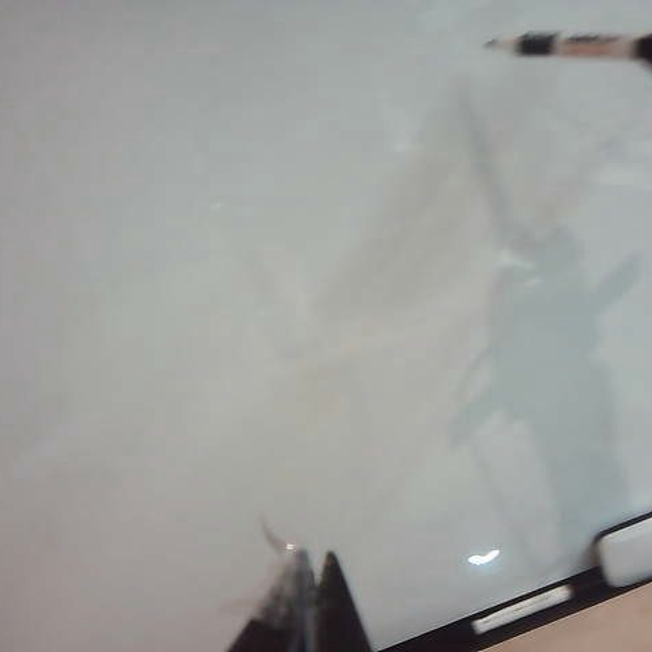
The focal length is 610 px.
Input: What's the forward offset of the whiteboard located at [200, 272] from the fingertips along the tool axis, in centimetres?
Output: Approximately 39.8 centimetres.
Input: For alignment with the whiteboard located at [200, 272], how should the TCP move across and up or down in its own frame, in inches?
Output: Left: 5.4 inches, down: 5.0 inches.
